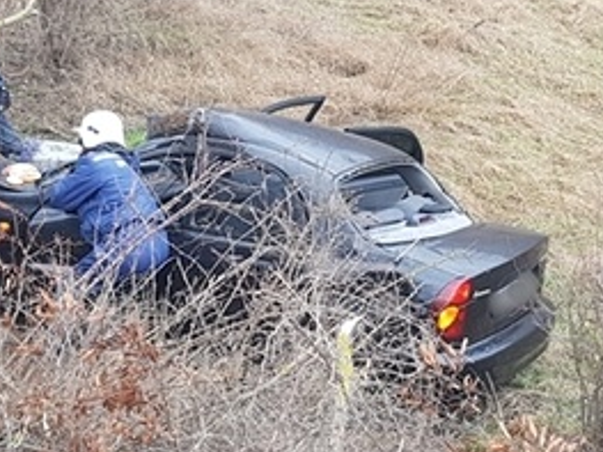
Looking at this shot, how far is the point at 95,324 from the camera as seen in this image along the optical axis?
171 inches

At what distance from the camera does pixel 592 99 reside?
1217 centimetres

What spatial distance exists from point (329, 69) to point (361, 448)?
7.92m

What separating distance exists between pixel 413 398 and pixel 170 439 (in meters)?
1.19

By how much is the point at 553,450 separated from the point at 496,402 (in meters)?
2.56

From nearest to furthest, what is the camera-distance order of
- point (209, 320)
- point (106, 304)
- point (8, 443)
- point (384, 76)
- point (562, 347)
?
point (8, 443) < point (106, 304) < point (209, 320) < point (562, 347) < point (384, 76)

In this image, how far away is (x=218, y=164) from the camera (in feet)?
22.4

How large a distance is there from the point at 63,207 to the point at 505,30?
7921 mm

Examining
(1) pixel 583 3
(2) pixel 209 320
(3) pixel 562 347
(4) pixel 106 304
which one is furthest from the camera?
(1) pixel 583 3

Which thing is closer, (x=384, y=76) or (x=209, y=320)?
(x=209, y=320)

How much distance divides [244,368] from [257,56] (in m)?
7.47

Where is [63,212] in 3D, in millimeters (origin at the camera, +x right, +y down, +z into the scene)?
(-1410, -81, 7104)

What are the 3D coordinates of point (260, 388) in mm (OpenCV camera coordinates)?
(-153, 607, 4439)

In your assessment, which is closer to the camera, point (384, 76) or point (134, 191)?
point (134, 191)

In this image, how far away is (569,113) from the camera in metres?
11.8

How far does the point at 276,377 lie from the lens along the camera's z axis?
174 inches

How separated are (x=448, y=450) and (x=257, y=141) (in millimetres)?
2863

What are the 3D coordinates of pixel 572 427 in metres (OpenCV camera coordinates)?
(1.50, 1.12, 6.53)

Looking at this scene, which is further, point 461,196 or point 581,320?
point 461,196

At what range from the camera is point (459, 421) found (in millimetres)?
6489

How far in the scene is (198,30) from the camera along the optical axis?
12557mm

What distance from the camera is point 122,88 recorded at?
36.7 ft

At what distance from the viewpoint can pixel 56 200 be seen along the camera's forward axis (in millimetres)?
6881
